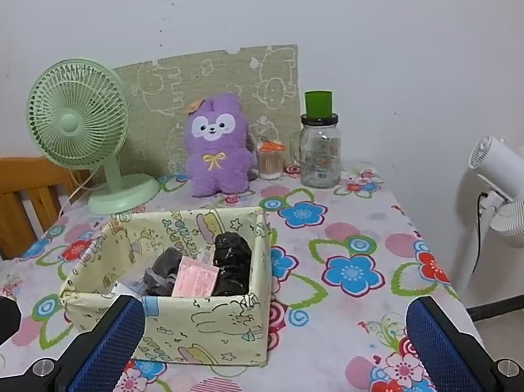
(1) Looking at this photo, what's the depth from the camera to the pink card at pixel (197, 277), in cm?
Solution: Roughly 30.5 centimeters.
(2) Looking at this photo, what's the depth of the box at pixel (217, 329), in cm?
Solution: Roughly 25.7 centimeters.
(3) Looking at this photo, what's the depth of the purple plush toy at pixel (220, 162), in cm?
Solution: Roughly 61.8 centimeters.
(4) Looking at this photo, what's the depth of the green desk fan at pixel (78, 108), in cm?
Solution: Roughly 46.5 centimeters.
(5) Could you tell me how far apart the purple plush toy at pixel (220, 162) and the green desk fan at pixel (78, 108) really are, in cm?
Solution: My estimate is 29.3 centimeters.
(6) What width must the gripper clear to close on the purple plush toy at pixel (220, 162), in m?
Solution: My estimate is 0.119 meters.
